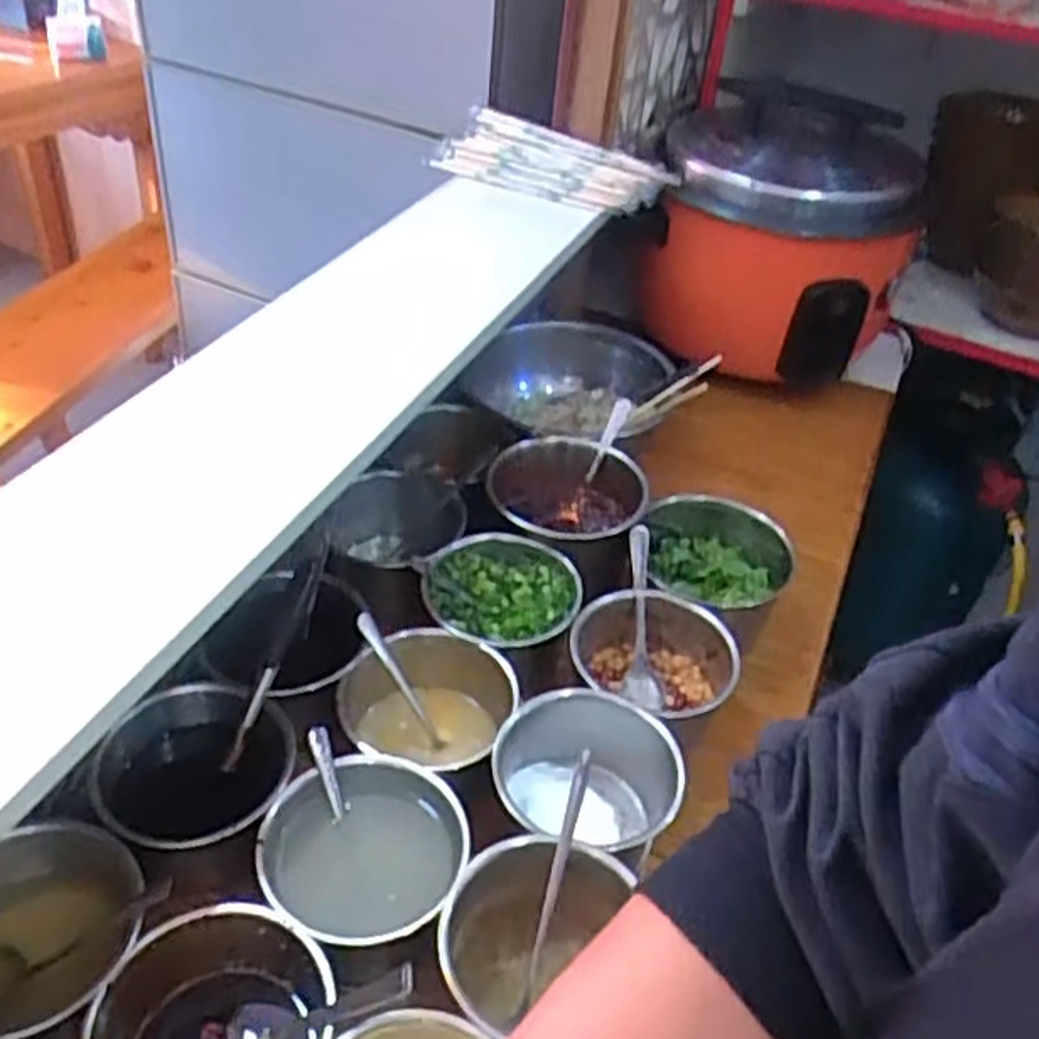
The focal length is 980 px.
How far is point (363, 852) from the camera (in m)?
0.621
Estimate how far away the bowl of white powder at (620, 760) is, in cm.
73.0
